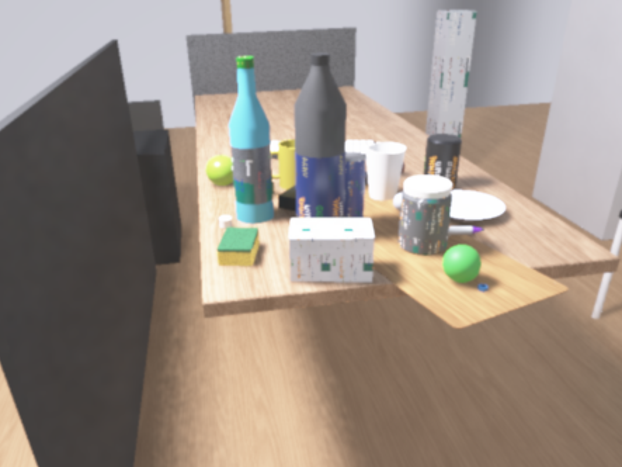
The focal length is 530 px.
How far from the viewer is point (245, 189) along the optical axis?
1.020 metres

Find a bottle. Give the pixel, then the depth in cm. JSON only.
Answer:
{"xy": [320, 144], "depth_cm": 89.1}

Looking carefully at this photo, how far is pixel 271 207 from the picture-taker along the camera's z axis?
1.059 m

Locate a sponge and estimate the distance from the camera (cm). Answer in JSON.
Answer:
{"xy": [237, 246], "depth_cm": 88.1}

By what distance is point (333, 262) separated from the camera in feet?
2.687

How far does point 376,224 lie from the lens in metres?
1.034

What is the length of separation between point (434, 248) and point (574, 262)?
226mm

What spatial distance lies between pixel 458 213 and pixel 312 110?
383 millimetres

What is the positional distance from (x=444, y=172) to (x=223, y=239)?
1.741 feet

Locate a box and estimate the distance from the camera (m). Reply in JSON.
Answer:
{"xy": [332, 249], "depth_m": 0.810}

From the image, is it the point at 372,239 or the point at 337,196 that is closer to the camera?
the point at 372,239

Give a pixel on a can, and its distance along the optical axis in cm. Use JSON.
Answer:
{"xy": [442, 156], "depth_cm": 116.1}

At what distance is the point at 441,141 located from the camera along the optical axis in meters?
1.155

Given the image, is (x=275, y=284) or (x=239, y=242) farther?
(x=239, y=242)

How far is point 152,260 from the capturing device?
97.34 inches

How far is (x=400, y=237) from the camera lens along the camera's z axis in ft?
3.037

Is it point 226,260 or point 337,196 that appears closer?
point 226,260

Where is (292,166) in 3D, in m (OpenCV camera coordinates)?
(-0.041, -0.147, 1.195)

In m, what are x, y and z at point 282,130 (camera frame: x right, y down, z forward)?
(-0.090, -0.327, 1.720)

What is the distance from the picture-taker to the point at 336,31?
2295 millimetres

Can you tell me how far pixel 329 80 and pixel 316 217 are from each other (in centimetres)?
22.7
